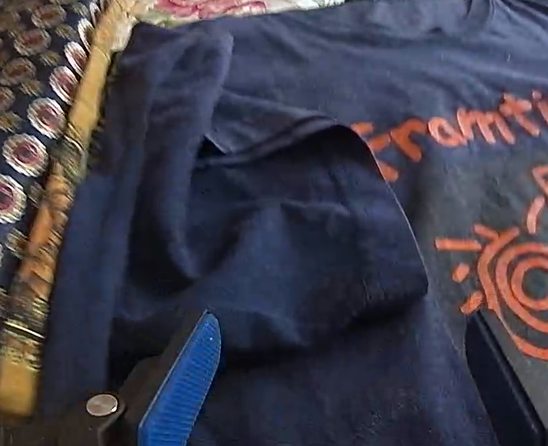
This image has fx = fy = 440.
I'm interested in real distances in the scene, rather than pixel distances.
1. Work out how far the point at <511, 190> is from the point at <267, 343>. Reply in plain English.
12.0 cm
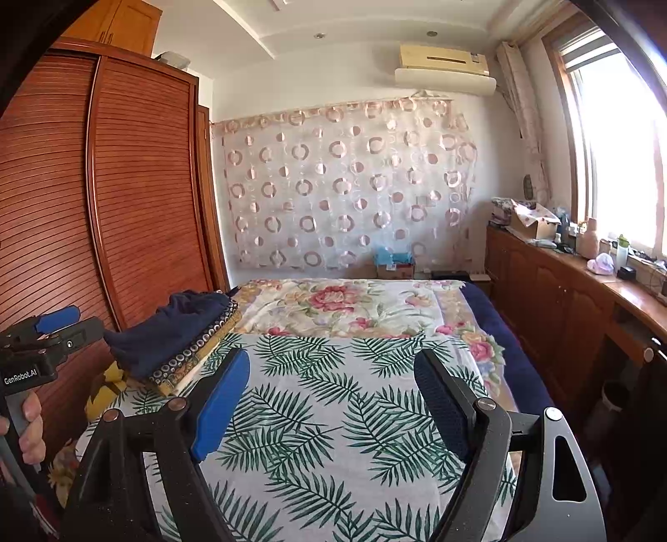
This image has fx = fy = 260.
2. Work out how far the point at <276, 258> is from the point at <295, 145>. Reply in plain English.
95.8 cm
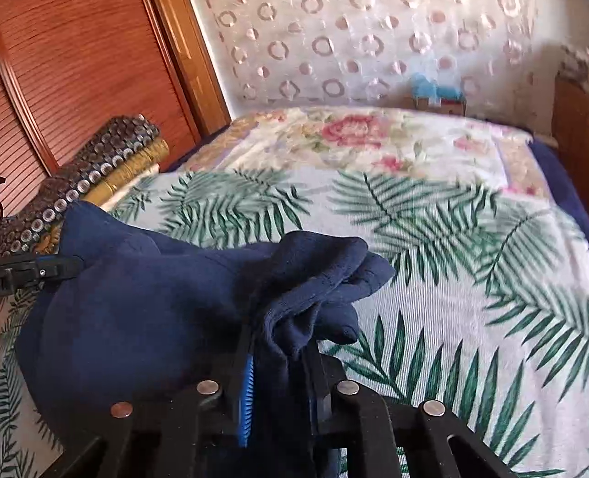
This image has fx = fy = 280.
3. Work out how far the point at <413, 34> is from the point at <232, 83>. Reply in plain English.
131.5 cm
